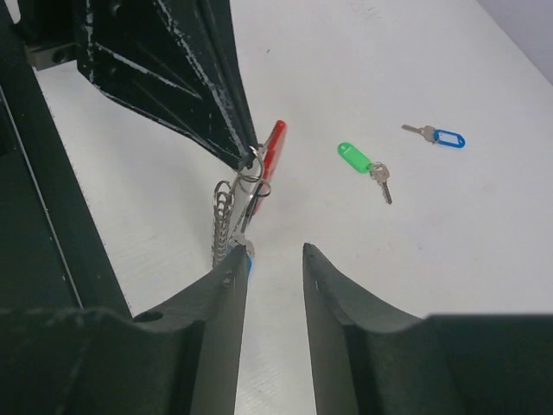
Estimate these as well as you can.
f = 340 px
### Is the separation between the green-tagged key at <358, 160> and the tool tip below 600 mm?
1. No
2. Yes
2

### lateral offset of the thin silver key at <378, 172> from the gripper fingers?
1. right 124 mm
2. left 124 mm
1

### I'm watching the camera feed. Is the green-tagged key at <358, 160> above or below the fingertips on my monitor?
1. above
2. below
1

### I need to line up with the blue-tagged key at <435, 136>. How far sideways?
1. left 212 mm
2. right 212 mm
2

